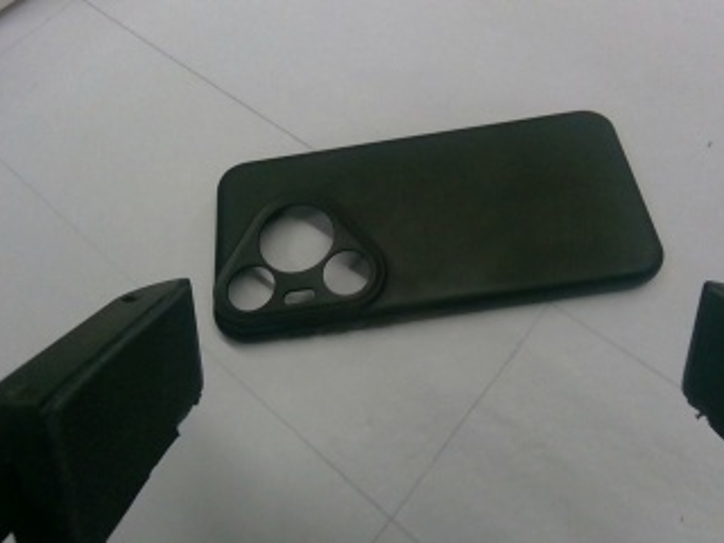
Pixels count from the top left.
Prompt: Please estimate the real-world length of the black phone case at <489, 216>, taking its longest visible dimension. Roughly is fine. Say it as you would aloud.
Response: One hundred sixty-four millimetres.

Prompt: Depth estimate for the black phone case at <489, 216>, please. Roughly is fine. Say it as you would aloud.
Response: One hundred eighty-eight millimetres.

